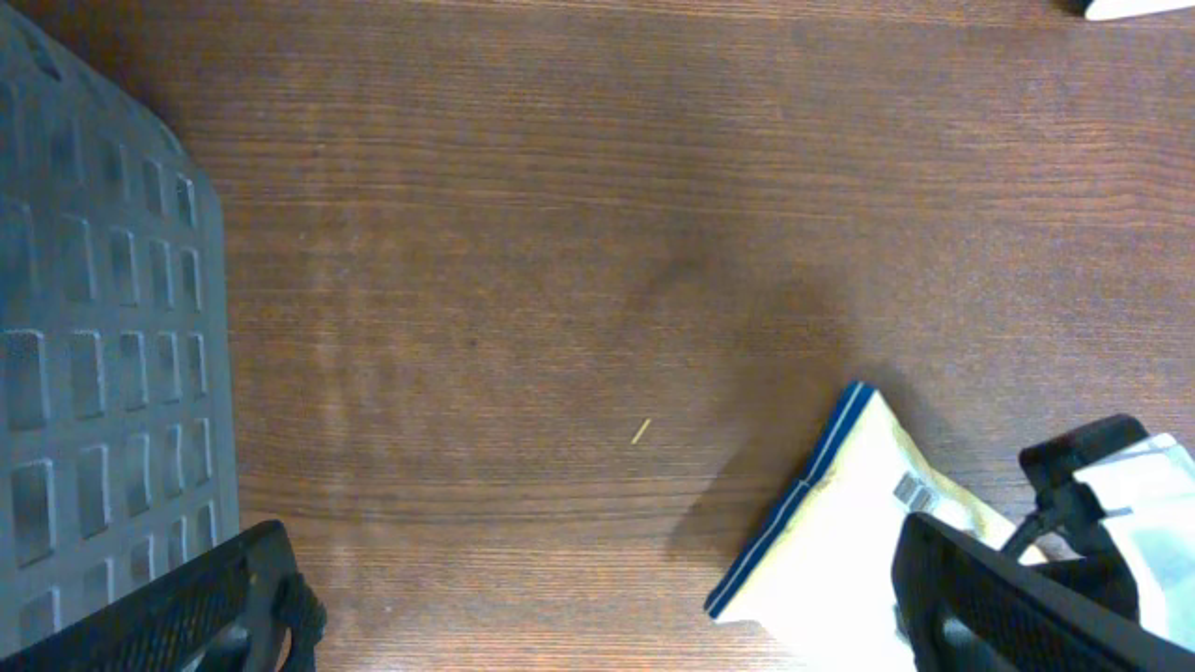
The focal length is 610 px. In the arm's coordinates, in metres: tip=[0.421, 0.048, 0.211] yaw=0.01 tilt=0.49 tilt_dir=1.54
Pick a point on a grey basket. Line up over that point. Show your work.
Grey basket: at (118, 458)
Where the gripper would land: (588, 415)
Offset right in the picture ≈ -0.170 m
Offset up in the picture ≈ -0.008 m
Picture right, in the arm's axes = (cos(yaw), sin(yaw)) = (cos(0.01), sin(0.01)) = (1.000, 0.010)
Picture up, in the arm's axes = (-sin(yaw), cos(yaw)) = (-0.010, 1.000)
Move = offset right × picture right + offset up × picture up = -0.170 × (1.000, 0.010) + (-0.008) × (-0.010, 1.000) = (-0.170, -0.010) m
Target = tip + move = (0.421, 0.048) + (-0.170, -0.010) = (0.251, 0.038) m
Distance to move = √((-0.170)² + (-0.010)²) = 0.170 m
Lined up already (within 0.02 m)? 0.170 ≥ 0.02, so no
